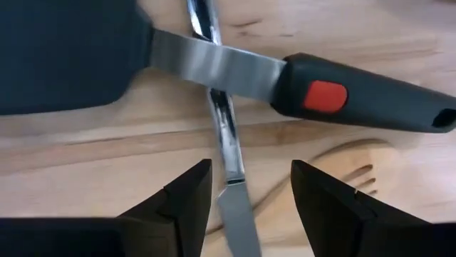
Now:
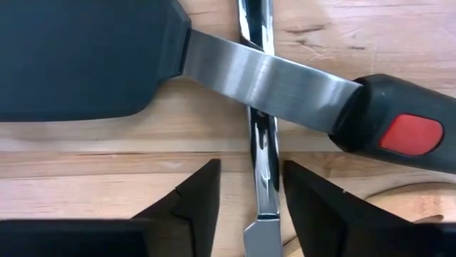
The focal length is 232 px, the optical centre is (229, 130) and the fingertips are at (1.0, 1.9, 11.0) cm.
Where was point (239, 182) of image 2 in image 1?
[209, 155]
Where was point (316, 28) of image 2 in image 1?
[254, 22]
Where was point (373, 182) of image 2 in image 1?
[318, 145]
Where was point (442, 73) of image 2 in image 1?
[351, 52]
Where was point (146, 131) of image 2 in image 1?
[124, 118]
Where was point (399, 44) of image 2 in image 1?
[318, 30]
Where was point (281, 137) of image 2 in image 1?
[237, 113]
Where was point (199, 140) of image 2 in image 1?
[172, 122]
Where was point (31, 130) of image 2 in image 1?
[20, 127]
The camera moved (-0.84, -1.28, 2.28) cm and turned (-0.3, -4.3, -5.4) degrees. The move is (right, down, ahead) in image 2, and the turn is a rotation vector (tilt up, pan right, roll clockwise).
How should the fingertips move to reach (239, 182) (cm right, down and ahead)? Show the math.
Same point in image 1: (209, 155)
Lens distortion: small
With the camera's turn undone = (209, 155) rotated by (0.3, 4.3, 5.4) degrees = (224, 153)
Parallax in y = 153 - 182 = -29 px
Pixels from centre = 153 - 130 = 23 px
Depth = (focal length * move down - pixels from centre * move ahead) / parallax = (232 * (-1.28) - 23 * 2.28) / (-29) = (-296.96 - 52.44) / (-29) = -349.4 / (-29) = 12.0 cm
Right of the camera = (x - centre x) * depth / focal length = (239 - 229) * 12.0 / 232 = 0.5 cm
Down from the camera = (y - centre y) * depth / focal length = (182 - 130) * 12.0 / 232 = 2.7 cm
From the fingertips = (right, down, depth) - fingertips = (0.5, 2.7, 12.0) - (1.0, 1.9, 11.0) = (-0.5, 0.8, 1.0) cm
Would closing now pinch that exact spot? maybe
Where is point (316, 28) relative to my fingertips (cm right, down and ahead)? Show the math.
Same point in image 1: (254, 22)
Lens distortion: small
With the camera's turn undone = (254, 22) rotated by (0.3, 4.3, 5.4) degrees = (282, 23)
Parallax in x = 282 - 316 = -34 px
Pixels from centre = 282 - 229 = 53 px
Depth = (focal length * move right - pixels from centre * move ahead) / parallax = (232 * (-0.84) - 53 * 2.28) / (-34) = (-194.88 - 120.84) / (-34) = -315.72 / (-34) = 9.3 cm
Right of the camera = (x - centre x) * depth / focal length = (316 - 229) * 9.3 / 232 = 3.5 cm
Down from the camera = (y - centre y) * depth / focal length = (28 - 130) * 9.3 / 232 = -4.1 cm
From the fingertips = (right, down, depth) - fingertips = (3.5, -4.1, 9.3) - (1.0, 1.9, 11.0) = (2.5, -6.0, -1.7) cm
Would closing now pinch that exact spot? no
